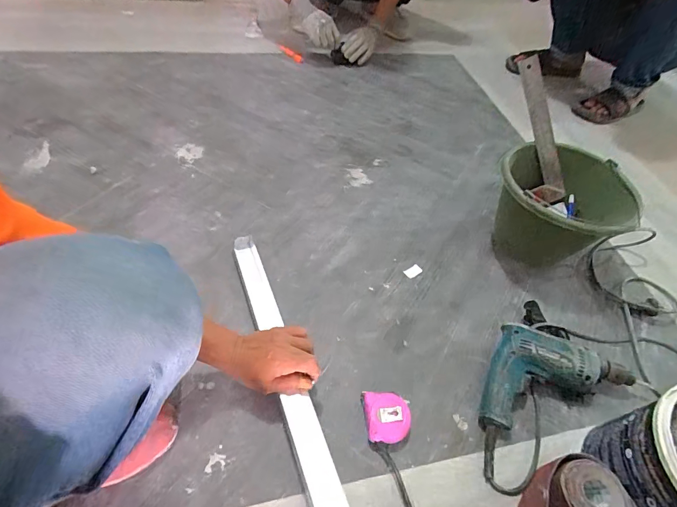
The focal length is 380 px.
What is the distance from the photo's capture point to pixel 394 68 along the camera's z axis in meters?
1.227

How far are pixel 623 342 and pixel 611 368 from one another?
0.105 meters

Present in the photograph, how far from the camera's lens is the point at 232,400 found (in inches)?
22.15

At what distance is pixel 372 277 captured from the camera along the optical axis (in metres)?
0.721

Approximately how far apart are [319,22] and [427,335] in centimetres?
92.6

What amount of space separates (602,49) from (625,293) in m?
0.968

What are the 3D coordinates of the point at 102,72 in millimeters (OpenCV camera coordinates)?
(-669, -514, 1062)

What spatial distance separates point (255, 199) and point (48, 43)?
3.795ft

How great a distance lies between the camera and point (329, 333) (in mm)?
639

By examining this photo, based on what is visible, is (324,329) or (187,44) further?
(187,44)

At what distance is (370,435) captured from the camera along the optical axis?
528 mm

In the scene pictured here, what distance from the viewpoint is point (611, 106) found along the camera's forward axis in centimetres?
107.3

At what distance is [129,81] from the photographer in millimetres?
1043

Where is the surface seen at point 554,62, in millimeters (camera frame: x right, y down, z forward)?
(763, -673, 1322)

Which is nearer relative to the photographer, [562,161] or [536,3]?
[562,161]

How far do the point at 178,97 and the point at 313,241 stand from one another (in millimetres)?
590

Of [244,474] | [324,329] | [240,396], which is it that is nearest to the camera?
[244,474]

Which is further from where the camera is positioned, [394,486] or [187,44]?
[187,44]

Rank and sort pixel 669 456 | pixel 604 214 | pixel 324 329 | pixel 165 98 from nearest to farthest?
pixel 669 456 → pixel 324 329 → pixel 604 214 → pixel 165 98

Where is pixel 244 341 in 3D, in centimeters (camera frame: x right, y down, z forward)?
(-13.6, 12.8, 54.4)

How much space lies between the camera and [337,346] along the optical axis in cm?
62.9

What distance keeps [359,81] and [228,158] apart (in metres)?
0.513

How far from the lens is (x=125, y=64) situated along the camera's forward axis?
1.090m
